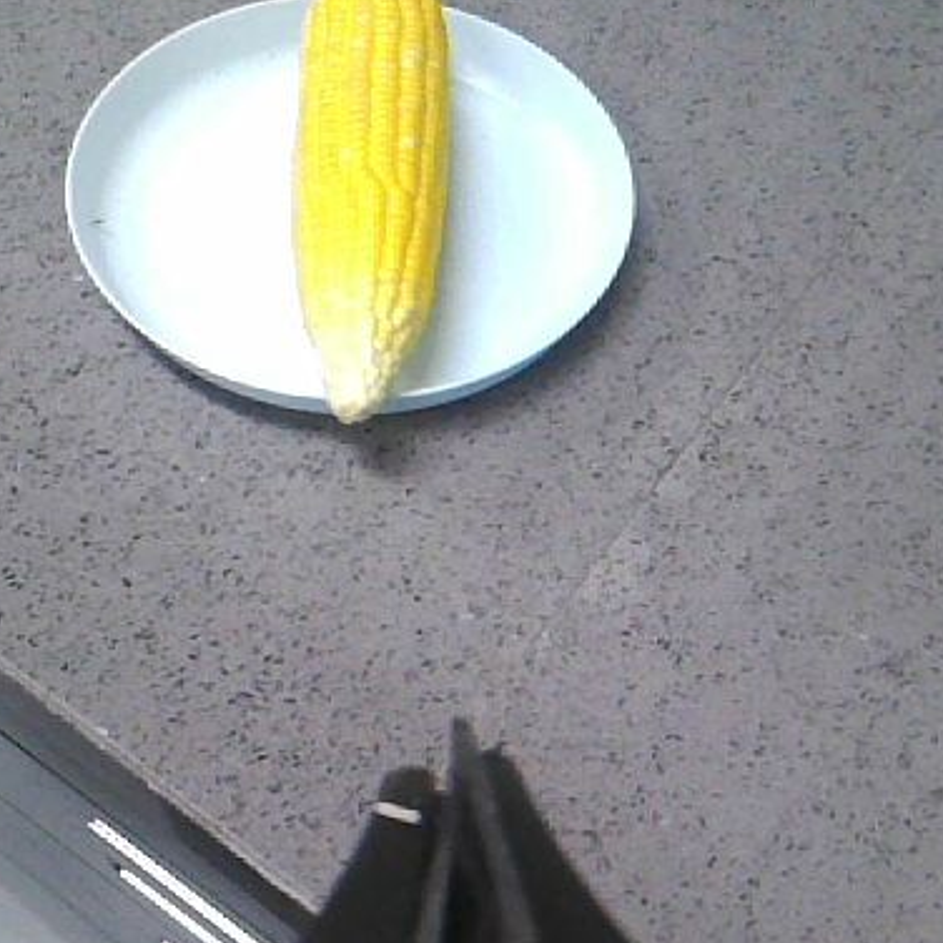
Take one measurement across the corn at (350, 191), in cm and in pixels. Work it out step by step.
Real size: about 4.4 cm
Edge pixels: (297, 189), (445, 196)
Apparent size = sqrt((445 - 297)^2 + (196 - 189)^2) = 148 px
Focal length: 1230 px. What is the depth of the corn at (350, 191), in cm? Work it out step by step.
Distance from the camera = focal length * real size / apparent size = 1230 * 4.4 / 148 = 36.6 cm
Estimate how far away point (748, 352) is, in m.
0.40
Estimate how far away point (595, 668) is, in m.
0.34
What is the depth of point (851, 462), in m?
0.38
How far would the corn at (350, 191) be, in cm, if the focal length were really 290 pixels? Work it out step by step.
Distance from the camera = focal length * real size / apparent size = 290 * 4.4 / 148 = 8.6 cm
